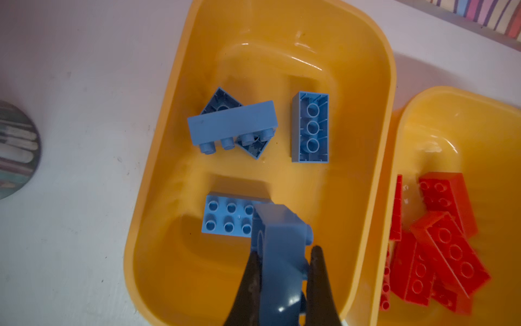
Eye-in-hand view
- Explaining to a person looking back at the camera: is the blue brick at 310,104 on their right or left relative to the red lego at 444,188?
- right
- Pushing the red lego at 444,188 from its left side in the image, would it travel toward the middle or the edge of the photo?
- the edge
